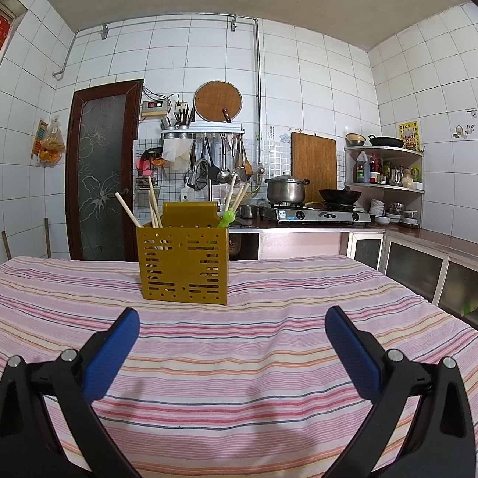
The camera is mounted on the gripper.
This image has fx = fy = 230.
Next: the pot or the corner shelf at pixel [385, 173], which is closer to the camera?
The pot
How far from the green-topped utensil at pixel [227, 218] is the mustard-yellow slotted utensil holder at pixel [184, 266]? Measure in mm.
104 mm
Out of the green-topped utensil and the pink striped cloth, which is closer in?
The pink striped cloth
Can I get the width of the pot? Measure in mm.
237 mm
